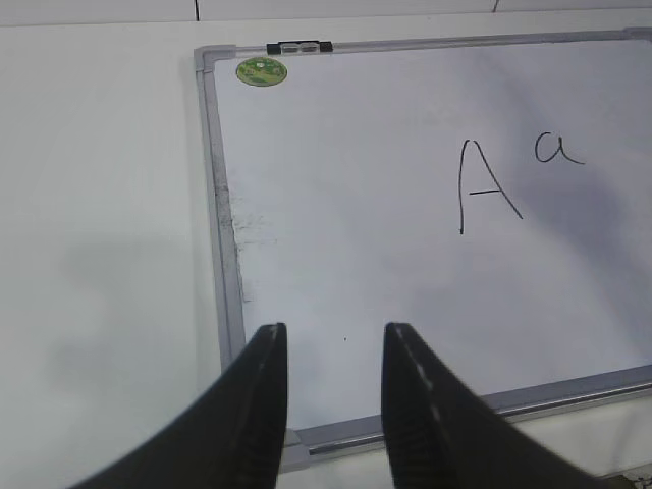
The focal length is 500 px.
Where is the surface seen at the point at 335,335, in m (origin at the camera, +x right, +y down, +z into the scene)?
(0.006, 0.075, 0.347)

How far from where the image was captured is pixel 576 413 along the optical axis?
1.081ft

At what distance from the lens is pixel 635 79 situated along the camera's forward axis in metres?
0.578

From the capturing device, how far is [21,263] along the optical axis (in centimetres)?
37.2

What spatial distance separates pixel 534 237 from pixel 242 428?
38.9cm

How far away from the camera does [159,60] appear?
1.799ft

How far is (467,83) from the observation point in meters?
0.552

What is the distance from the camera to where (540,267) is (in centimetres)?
39.7

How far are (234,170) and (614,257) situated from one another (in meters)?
0.324

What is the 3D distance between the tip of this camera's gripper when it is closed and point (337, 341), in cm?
22.8

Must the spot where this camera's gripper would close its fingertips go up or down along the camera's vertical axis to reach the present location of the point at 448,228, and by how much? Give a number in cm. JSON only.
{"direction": "up", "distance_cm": 3.1}

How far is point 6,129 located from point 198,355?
0.298 meters

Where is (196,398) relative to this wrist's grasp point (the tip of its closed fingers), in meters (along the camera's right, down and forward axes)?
(-0.084, 0.076, 0.195)

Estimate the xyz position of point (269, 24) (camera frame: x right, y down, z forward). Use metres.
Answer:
(-0.069, -0.247, 0.614)

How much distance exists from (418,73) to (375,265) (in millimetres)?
270

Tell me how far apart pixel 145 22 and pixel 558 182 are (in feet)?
1.603

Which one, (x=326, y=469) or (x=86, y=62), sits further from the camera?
(x=86, y=62)

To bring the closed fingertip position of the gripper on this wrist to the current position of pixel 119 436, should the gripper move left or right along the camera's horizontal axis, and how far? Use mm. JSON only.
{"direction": "left", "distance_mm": 125}

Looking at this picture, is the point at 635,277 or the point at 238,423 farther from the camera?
the point at 635,277

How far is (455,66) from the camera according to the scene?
571 millimetres

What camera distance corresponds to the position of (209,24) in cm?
60.2

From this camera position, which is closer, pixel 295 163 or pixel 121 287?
pixel 121 287

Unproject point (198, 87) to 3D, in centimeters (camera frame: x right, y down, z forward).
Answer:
(-13.1, -14.4, 51.5)

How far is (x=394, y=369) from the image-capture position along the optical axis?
10.0 cm

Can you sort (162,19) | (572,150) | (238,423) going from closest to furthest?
(238,423)
(572,150)
(162,19)

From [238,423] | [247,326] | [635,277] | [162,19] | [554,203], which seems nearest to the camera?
[238,423]

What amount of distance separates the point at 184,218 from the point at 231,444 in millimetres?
356
